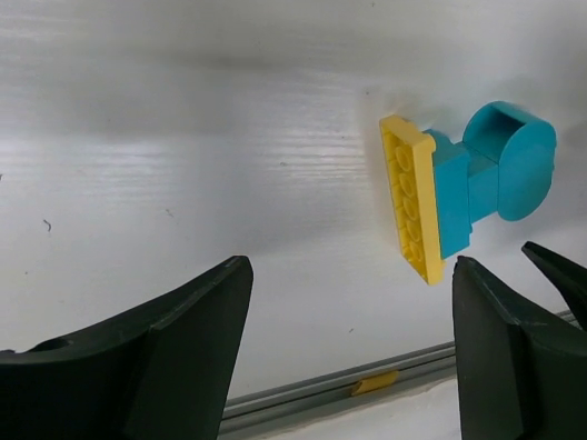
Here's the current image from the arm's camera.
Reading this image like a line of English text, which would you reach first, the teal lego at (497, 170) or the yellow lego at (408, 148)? the yellow lego
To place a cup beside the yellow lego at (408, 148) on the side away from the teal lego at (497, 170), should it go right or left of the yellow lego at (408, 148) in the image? left
